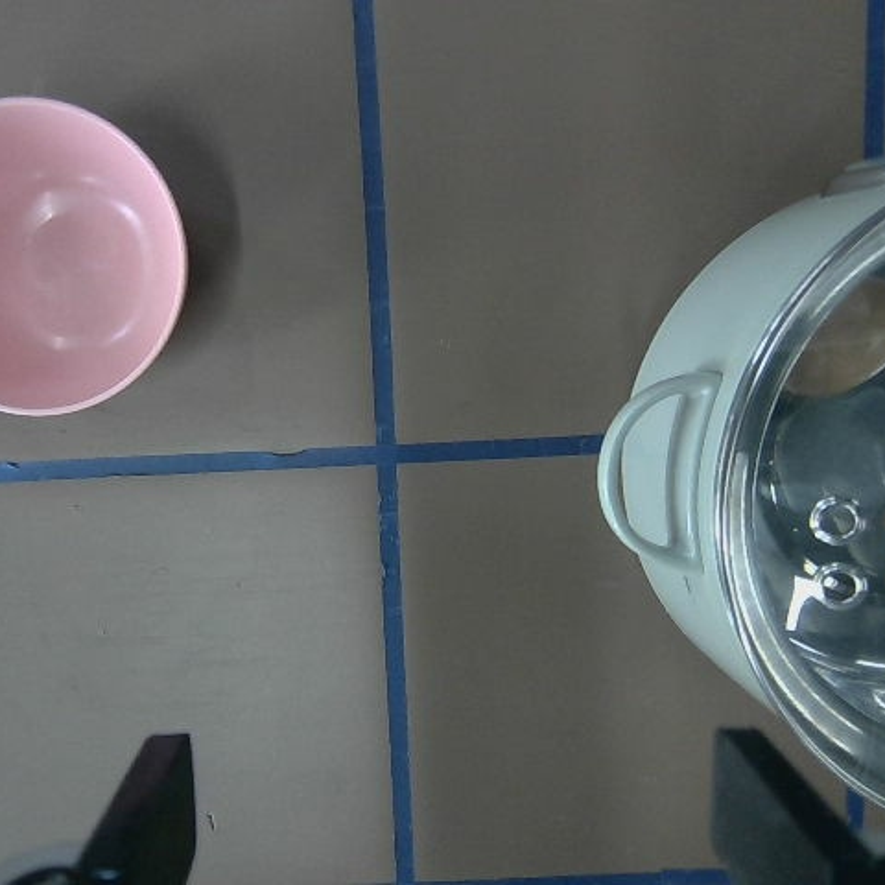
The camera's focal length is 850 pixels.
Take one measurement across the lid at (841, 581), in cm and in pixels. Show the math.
Physical size: about 18.8 cm
Edge pixels: (841, 246), (841, 773)
Size in the image = 773 - 246 = 527 px
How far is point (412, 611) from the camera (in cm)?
43.8
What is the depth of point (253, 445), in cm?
42.9
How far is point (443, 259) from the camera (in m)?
0.416
